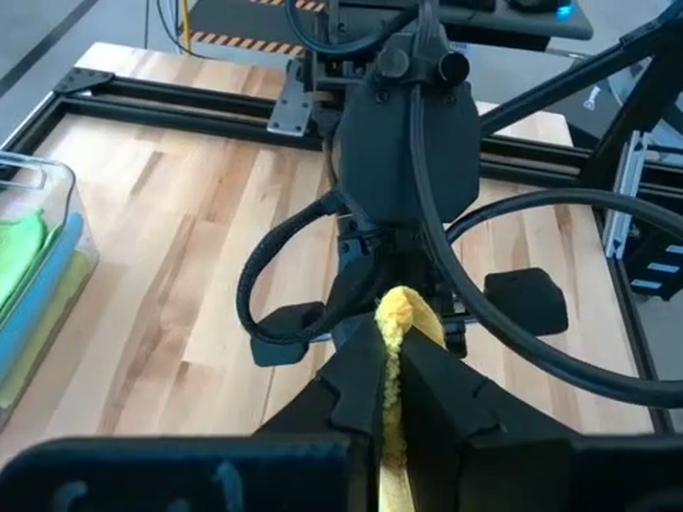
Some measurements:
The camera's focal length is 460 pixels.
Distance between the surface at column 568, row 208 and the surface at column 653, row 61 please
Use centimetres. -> 18.7
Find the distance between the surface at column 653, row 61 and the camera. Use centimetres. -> 48.3
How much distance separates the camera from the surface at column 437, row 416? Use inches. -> 2.6
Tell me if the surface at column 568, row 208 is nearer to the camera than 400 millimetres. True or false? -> false
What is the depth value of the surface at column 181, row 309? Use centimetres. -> 46.2
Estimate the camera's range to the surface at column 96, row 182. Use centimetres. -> 55.7
